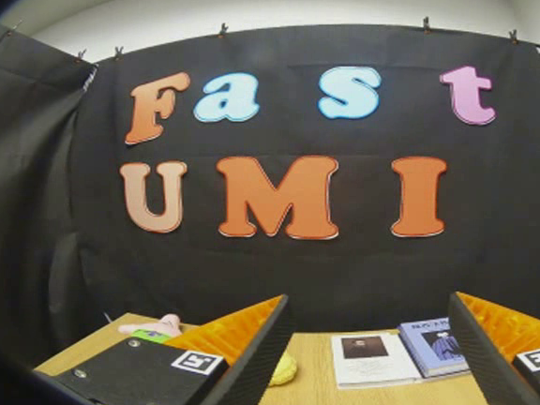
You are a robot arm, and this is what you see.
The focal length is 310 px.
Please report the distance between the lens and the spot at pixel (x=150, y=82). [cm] Looks like 99.7 cm.
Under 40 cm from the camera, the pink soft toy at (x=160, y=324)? no
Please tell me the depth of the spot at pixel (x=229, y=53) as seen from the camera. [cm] Somewhere near 93.8 cm.
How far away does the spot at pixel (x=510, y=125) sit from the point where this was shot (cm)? Roughly 75.6 cm from the viewpoint.
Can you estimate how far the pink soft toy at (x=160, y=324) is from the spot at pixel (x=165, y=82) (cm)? About 89.2 cm, straight-line.
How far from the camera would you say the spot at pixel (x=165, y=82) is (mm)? The spot at pixel (x=165, y=82) sits about 985 mm away.
